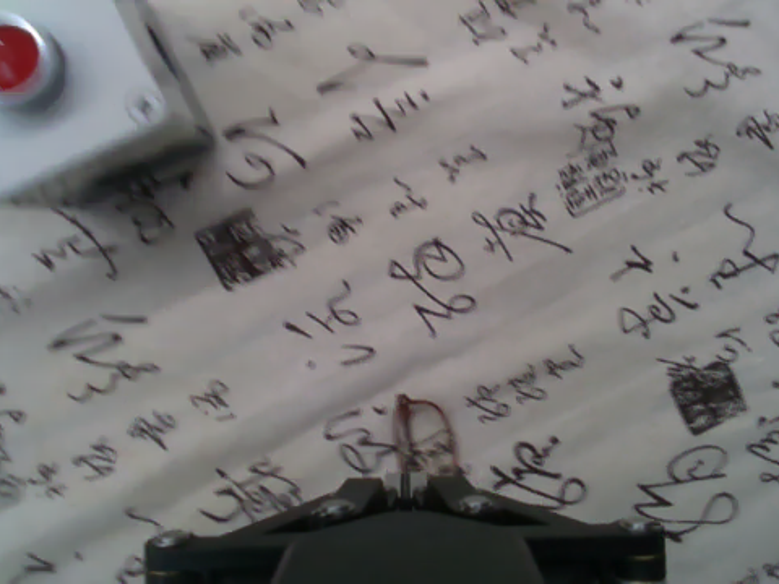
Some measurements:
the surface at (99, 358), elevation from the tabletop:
0 millimetres
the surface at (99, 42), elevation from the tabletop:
79 millimetres
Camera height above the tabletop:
334 millimetres
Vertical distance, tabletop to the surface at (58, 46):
80 millimetres
